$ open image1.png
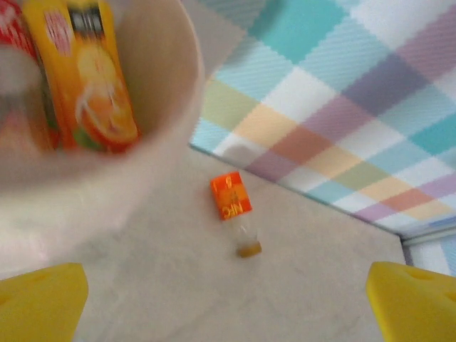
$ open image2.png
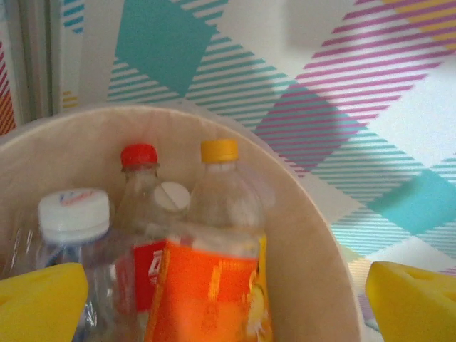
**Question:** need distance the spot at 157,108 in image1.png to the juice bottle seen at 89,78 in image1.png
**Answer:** 6.3cm

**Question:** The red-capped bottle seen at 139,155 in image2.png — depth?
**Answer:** 23.4cm

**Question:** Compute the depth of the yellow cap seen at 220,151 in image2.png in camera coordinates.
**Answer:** 21.9cm

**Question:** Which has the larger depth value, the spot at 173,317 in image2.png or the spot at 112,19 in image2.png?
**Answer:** The spot at 112,19 in image2.png

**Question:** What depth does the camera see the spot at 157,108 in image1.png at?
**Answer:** 25.3cm

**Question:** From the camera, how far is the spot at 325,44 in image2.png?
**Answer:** 23.8cm

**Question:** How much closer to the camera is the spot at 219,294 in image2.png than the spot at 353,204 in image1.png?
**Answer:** 57.1cm

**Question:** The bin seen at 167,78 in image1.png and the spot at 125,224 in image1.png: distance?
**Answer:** 26.5cm

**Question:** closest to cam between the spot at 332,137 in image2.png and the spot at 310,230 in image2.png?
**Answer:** The spot at 310,230 in image2.png

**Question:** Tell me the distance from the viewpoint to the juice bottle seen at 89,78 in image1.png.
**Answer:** 20.5cm

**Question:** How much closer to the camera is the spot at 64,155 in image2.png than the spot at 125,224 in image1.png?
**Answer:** 23.1cm

